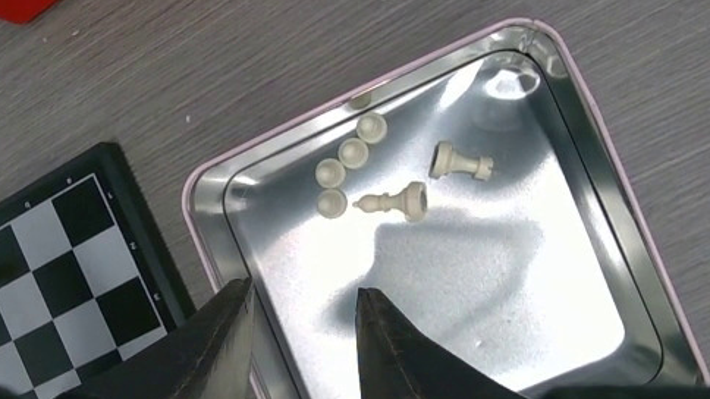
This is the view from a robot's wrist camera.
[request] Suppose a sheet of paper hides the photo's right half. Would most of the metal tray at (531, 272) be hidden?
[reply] Yes
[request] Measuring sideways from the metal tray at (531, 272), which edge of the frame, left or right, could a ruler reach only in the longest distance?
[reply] Left
